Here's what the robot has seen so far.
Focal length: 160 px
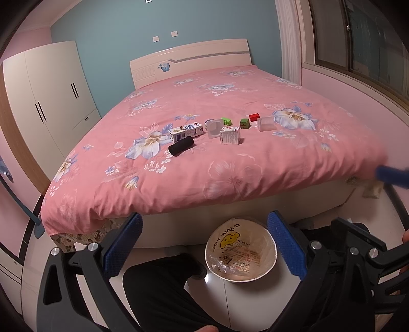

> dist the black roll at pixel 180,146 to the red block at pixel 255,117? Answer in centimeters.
~31.4 centimetres
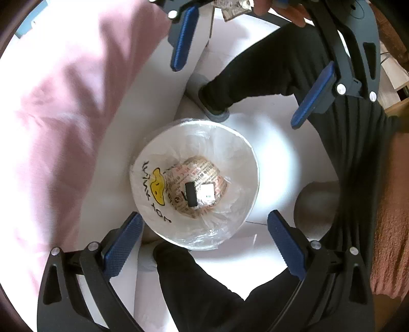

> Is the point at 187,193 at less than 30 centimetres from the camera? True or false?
false
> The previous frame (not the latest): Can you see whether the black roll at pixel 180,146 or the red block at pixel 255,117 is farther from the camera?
the red block
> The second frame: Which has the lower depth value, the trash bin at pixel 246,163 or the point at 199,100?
The closer one is the trash bin at pixel 246,163.
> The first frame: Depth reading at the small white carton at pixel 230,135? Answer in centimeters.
Its depth is about 45.5 centimetres.
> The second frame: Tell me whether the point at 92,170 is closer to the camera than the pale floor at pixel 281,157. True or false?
true
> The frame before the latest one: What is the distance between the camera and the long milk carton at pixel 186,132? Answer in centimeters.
The long milk carton at pixel 186,132 sits about 53.4 centimetres away.
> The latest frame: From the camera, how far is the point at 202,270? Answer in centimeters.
Roughly 32.8 centimetres from the viewpoint.
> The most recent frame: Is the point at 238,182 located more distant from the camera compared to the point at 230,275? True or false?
false
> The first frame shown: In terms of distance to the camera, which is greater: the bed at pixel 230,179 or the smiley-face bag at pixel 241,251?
The smiley-face bag is the farther one.
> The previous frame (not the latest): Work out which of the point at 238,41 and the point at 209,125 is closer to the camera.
It's the point at 209,125.
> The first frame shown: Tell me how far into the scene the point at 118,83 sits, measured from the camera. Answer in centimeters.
The camera is 194.3 centimetres from the point at 118,83.
